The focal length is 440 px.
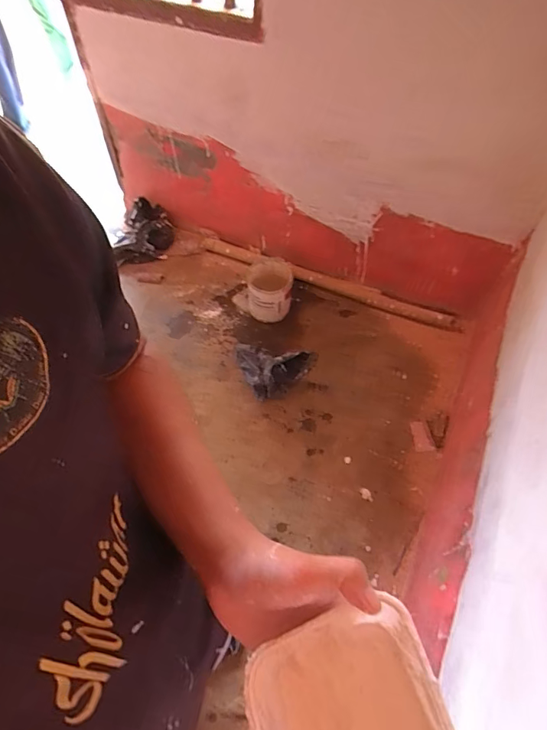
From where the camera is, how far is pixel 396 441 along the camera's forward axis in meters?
1.590

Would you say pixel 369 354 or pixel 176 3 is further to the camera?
pixel 369 354

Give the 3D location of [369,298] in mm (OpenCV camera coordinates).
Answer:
(428, -294, 1952)

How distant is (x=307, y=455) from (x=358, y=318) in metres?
0.679

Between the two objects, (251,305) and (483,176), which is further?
(251,305)

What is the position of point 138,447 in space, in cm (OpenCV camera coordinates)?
(-11.6, 7.0, 37.4)

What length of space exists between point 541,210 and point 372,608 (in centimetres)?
155.6

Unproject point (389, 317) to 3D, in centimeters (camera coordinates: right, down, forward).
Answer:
(50.3, -20.5, 191.4)

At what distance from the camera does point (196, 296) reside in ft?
6.409

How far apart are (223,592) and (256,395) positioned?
1322 mm

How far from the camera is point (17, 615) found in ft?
1.221

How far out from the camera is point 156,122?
1.765 metres

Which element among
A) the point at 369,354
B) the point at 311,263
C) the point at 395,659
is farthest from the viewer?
the point at 311,263

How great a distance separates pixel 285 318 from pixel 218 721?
1.372 m

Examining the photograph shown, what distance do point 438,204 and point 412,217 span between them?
110mm

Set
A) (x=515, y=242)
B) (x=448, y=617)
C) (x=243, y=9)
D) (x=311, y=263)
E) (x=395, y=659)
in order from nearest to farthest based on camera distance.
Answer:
(x=395, y=659) < (x=448, y=617) < (x=243, y=9) < (x=515, y=242) < (x=311, y=263)

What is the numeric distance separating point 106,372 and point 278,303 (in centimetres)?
152.8

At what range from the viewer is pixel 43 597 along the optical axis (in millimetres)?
382

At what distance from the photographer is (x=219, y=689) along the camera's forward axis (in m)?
1.177

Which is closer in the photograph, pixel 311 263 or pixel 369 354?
pixel 369 354

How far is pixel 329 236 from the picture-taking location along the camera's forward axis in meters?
1.867

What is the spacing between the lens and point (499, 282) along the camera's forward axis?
1667 mm

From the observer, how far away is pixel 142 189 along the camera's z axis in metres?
2.051
